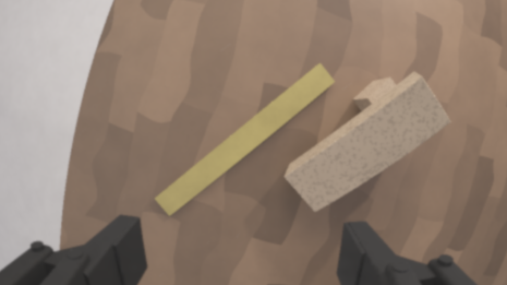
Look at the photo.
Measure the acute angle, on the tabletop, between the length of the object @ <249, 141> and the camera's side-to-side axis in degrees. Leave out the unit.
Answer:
39
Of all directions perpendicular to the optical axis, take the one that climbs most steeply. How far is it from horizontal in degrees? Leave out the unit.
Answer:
6
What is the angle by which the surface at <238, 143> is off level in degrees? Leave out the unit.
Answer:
0
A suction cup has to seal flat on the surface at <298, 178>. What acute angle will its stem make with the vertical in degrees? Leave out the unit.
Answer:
24
